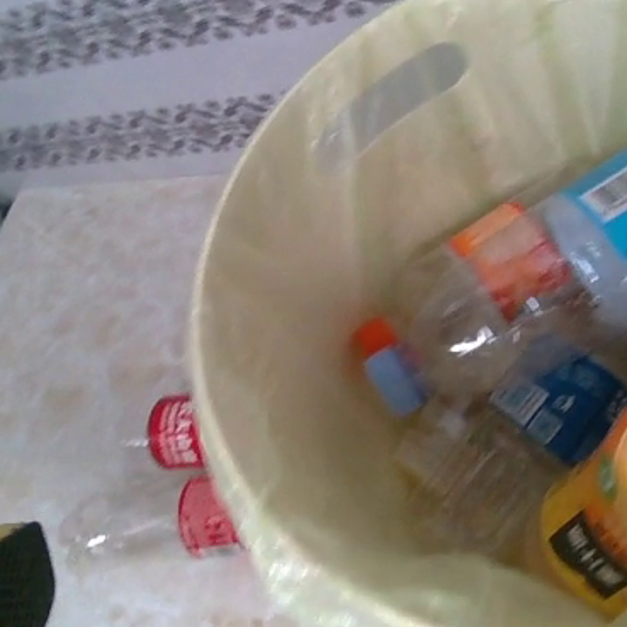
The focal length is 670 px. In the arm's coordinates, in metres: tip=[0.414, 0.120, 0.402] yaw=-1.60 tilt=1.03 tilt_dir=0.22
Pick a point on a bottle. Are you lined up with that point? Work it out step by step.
Bottle: pixel (590, 255)
Going straight down, the gripper lands at: (508, 617)
Gap right in the image ≈ 0.037 m
Gap up in the image ≈ 0.149 m
Image right, in the arm's axes = (cos(yaw), sin(yaw)) = (cos(-1.60), sin(-1.60)) = (-0.029, -1.000)
Image up, in the arm's axes = (-sin(yaw), cos(yaw)) = (1.000, -0.029)
Move = gap right · image right + gap up · image up = 0.037 · (-0.029, -1.000) + 0.149 · (1.000, -0.029) = (0.148, -0.041) m
Goal = tip + move = (0.414, 0.120) + (0.148, -0.041) = (0.562, 0.079) m
Distance to move = √(0.148² + (-0.041)²) = 0.154 m
Lined up (within 0.02 m)? 0.154 ≥ 0.02, so no
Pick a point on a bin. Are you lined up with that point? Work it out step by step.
Bin: pixel (525, 67)
Going straight down, the gripper lands at: (508, 617)
Gap right in the image ≈ 0.025 m
Gap up in the image ≈ 0.241 m
Image right, in the arm's axes = (cos(yaw), sin(yaw)) = (cos(-1.60), sin(-1.60)) = (-0.029, -1.000)
Image up, in the arm's axes = (-sin(yaw), cos(yaw)) = (1.000, -0.029)
Move = gap right · image right + gap up · image up = 0.025 · (-0.029, -1.000) + 0.241 · (1.000, -0.029) = (0.240, -0.032) m
Goal = tip + move = (0.414, 0.120) + (0.240, -0.032) = (0.654, 0.088) m
Distance to move = √(0.240² + (-0.032)²) = 0.242 m
Lined up (within 0.02 m)? 0.242 ≥ 0.02, so no
